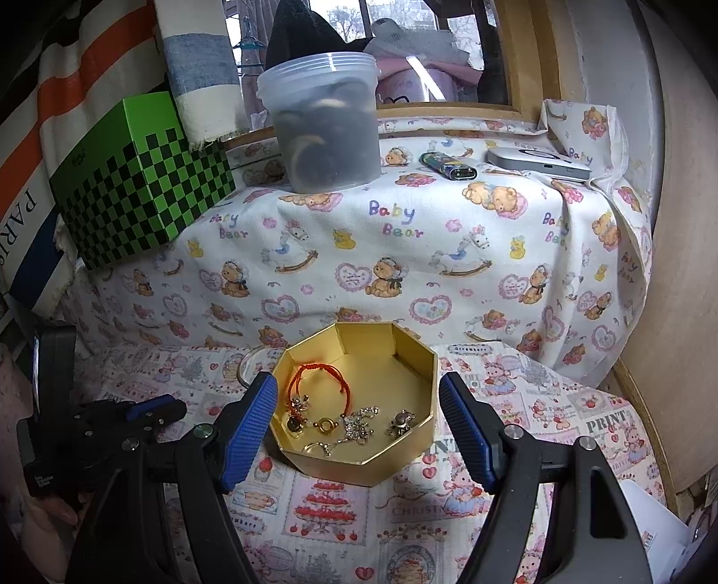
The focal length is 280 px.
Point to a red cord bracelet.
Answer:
(323, 382)

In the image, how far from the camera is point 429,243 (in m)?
0.18

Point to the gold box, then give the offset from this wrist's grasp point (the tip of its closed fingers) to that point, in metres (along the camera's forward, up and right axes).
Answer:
(404, 351), offset (0.093, -0.003, 0.036)

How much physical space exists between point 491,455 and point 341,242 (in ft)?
0.55

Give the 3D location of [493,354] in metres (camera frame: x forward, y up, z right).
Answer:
(0.230, -0.047, 0.124)

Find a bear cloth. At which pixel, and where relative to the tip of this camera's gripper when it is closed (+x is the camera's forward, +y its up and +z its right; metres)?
(404, 251), offset (0.065, 0.073, 0.031)

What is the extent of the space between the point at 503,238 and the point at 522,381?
0.12 meters

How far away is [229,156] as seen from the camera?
260 millimetres

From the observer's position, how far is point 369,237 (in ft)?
0.62

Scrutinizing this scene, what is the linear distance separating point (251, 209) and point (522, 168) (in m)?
0.22

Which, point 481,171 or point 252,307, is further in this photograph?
point 252,307

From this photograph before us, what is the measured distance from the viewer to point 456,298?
0.22 meters

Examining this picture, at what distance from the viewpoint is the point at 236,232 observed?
19.7 centimetres

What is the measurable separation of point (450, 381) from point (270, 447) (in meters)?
0.15

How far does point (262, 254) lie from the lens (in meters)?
0.21

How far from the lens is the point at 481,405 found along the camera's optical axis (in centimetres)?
8.5

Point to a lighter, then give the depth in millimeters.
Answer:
(448, 165), 181 millimeters

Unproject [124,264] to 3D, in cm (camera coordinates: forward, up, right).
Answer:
(22.1, 4.2, -25.9)

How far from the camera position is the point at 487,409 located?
83mm

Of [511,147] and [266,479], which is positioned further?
[511,147]

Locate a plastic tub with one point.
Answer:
(327, 121)

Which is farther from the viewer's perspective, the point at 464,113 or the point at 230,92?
the point at 464,113

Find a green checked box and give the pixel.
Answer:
[134, 197]
